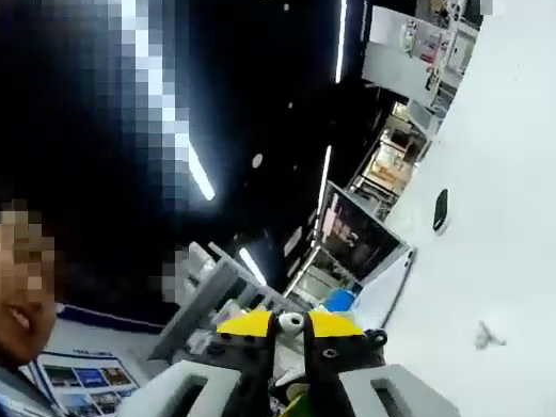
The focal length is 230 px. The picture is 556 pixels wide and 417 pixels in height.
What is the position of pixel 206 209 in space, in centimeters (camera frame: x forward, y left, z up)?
(302.4, 99.6, -1.7)

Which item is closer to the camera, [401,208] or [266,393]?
[266,393]

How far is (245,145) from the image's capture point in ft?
9.751

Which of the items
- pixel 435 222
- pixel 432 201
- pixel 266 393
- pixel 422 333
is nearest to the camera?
pixel 266 393

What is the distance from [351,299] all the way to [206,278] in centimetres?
152.8

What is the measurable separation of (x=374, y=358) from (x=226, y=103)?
2649 millimetres

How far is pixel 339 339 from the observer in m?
0.077

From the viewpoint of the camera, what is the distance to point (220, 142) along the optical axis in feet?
8.479

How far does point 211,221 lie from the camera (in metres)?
3.212

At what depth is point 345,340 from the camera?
0.247 feet

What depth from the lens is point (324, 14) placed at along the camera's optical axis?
7.834 feet

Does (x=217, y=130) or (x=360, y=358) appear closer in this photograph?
(x=360, y=358)

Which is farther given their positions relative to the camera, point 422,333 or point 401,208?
point 401,208

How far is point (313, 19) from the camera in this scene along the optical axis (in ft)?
7.604

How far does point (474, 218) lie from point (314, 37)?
137.77 inches

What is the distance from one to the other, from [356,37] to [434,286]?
16.759ft

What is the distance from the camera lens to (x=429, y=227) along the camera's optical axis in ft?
1.347

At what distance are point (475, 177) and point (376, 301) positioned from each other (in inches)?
14.07

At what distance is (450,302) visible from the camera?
0.184 meters

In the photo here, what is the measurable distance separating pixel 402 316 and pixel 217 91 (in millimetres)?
2451

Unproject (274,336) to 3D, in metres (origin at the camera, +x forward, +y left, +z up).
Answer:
(0.092, 0.002, -0.059)

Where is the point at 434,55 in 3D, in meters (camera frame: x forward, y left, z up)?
(2.194, -2.340, 2.347)

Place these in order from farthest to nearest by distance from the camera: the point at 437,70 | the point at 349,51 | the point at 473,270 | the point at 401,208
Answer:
the point at 349,51 > the point at 437,70 > the point at 401,208 > the point at 473,270
